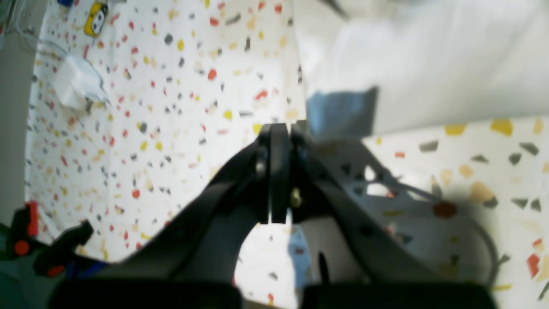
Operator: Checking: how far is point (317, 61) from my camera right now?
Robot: Somewhere near 20.4 cm.
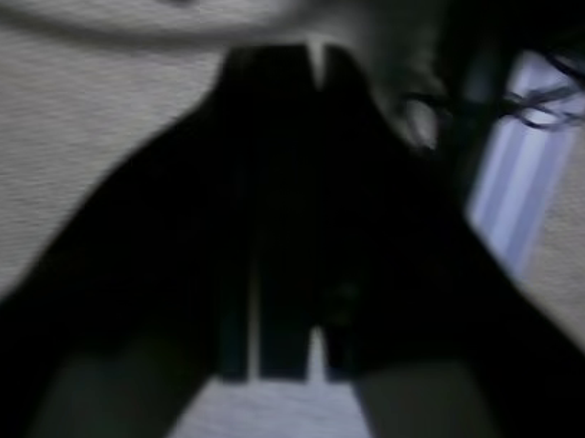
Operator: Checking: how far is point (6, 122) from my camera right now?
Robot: Somewhere near 65.5 cm.
